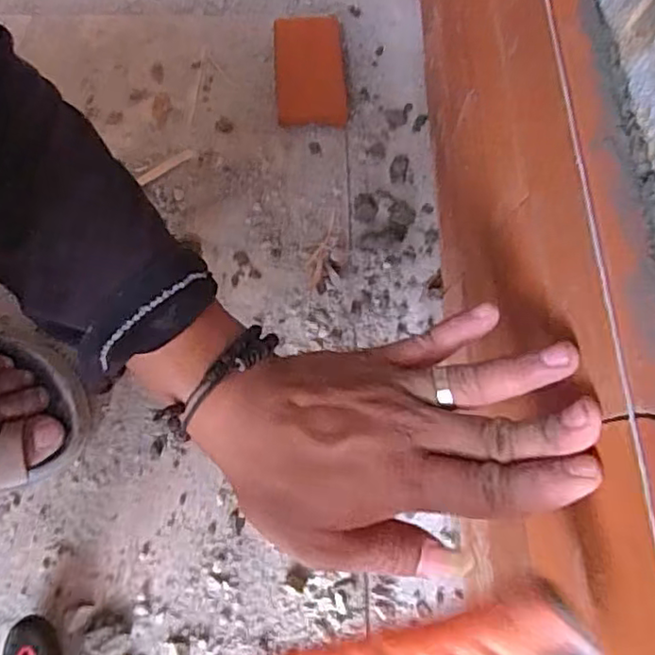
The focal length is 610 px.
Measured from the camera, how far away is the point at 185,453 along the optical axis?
0.455m

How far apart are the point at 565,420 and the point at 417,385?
0.064 metres

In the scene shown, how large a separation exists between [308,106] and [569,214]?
30.8cm

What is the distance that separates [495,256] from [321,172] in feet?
0.637

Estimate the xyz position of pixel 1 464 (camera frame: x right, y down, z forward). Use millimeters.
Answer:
(-214, 84, 410)

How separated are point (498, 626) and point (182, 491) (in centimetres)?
26.4

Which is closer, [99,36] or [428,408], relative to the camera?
[428,408]

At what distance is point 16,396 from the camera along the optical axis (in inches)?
16.65

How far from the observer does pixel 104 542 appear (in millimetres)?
436

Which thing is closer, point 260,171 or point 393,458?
point 393,458

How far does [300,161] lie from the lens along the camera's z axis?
0.513 m

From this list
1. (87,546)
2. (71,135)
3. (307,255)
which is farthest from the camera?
(307,255)

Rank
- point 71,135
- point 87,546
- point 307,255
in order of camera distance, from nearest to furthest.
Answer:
point 71,135, point 87,546, point 307,255

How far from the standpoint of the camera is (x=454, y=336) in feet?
1.024

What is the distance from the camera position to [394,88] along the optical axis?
551 millimetres

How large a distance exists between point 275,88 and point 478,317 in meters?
0.333

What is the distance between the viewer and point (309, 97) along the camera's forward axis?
20.73 inches

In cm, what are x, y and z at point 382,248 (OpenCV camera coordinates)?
(4.3, -6.9, 50.4)

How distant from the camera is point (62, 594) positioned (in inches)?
16.69

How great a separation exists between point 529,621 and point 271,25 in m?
0.504

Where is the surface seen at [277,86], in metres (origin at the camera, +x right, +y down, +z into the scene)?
(-0.047, -0.225, 0.532)

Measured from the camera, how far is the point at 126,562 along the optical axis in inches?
17.05

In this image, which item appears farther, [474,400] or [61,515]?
[61,515]
